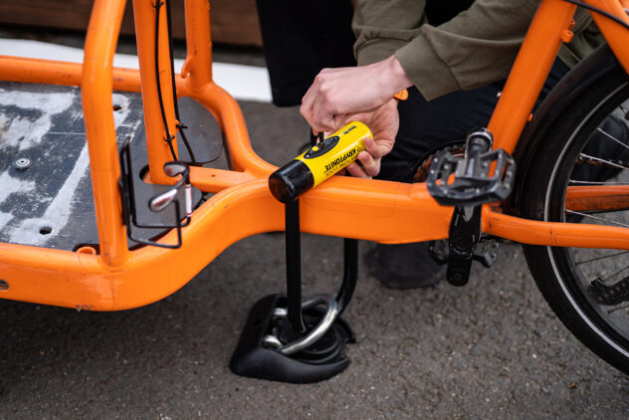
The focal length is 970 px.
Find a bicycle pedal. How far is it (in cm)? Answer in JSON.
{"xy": [472, 173], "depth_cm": 114.5}
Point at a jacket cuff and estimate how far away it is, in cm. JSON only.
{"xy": [426, 69], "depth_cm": 121.9}
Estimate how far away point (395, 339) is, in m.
1.508
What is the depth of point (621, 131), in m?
1.402
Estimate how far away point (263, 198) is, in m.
1.274
